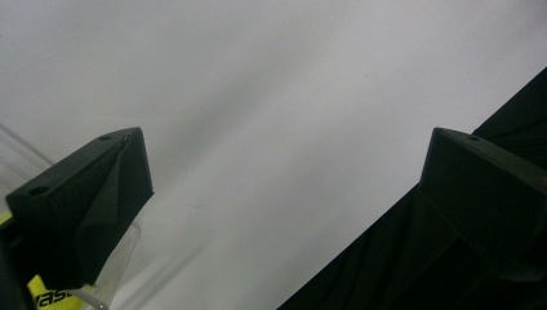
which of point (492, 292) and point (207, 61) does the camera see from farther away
point (492, 292)
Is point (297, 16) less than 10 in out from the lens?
yes
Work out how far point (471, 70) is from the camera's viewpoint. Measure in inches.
approximately 8.5 in
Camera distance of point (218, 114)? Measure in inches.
approximately 7.1 in
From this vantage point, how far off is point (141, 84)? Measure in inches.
approximately 6.6 in
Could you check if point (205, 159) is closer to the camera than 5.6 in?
no
